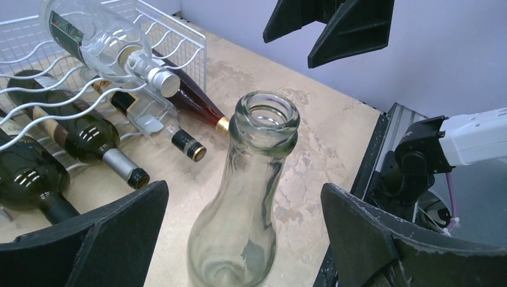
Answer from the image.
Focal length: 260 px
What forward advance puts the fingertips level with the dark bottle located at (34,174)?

10.1 centimeters.

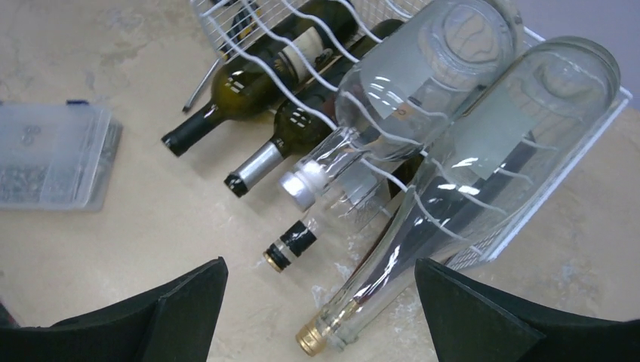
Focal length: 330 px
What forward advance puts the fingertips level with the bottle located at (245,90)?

28.1 centimeters.

